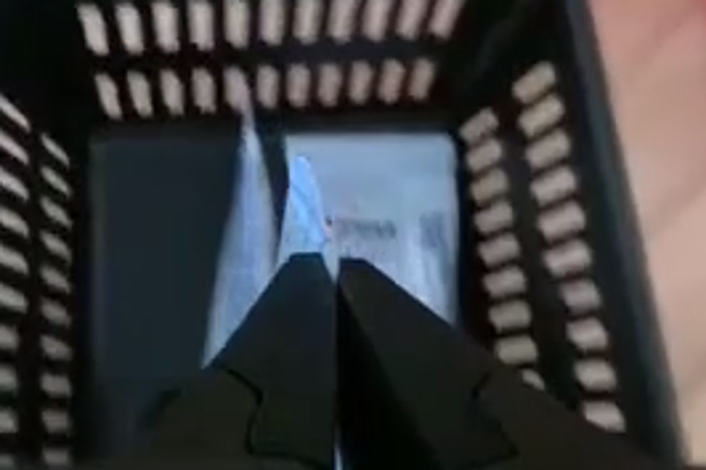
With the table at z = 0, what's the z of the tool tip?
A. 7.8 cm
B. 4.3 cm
A.
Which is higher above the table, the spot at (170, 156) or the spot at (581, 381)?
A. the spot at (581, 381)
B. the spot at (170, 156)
A.
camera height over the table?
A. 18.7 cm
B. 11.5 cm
A.
